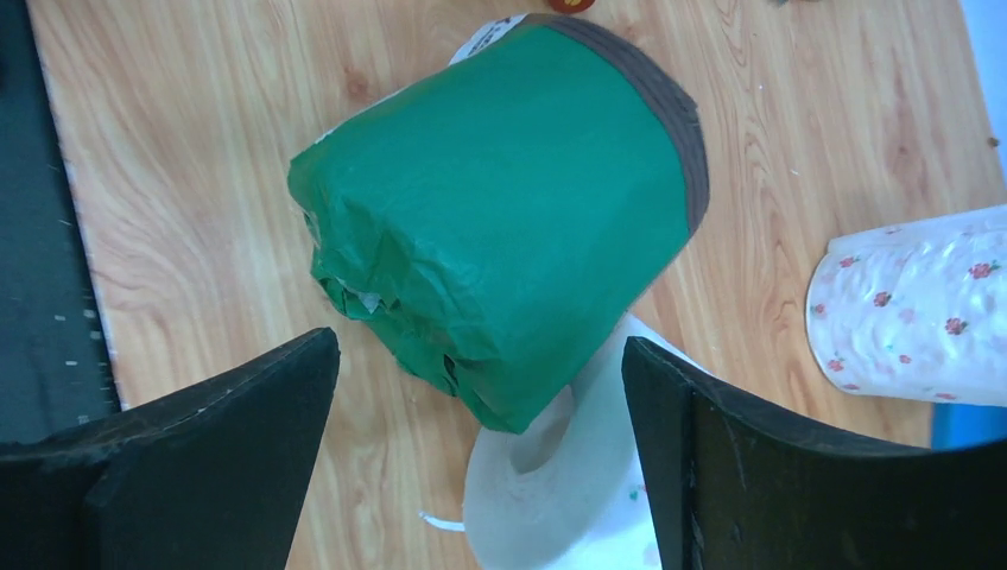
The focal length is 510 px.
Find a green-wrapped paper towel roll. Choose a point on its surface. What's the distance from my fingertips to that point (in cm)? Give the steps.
Where the fingertips would meet: pixel (477, 343), depth ≈ 14.9 cm
Green-wrapped paper towel roll: pixel (501, 196), depth ≈ 14.4 cm
Forward = object depth - fingertip depth = 14.4 - 14.9 = -0.5 cm
Right of the fingertips ≈ 0.7 cm
Down from the fingertips ≈ -4.2 cm
Total distance = sqrt(forward^2 + right^2 + down^2) = sqrt((-0.5)^2 + 0.7^2 + (-4.2)^2) = 4.3 cm
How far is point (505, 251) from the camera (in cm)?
14.1
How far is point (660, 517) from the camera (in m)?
0.113
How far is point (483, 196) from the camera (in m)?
0.143
